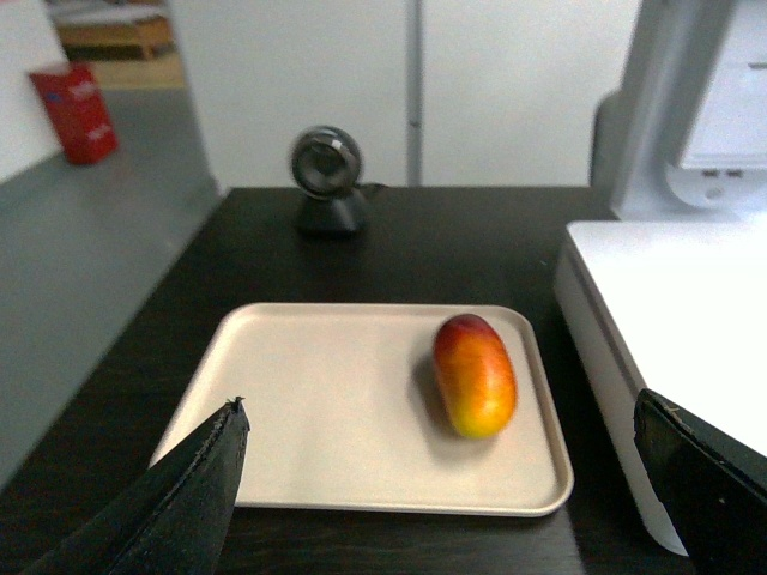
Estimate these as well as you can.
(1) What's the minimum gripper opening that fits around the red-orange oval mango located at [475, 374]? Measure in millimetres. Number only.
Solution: 58
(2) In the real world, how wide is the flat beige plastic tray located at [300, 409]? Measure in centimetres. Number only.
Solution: 30.4
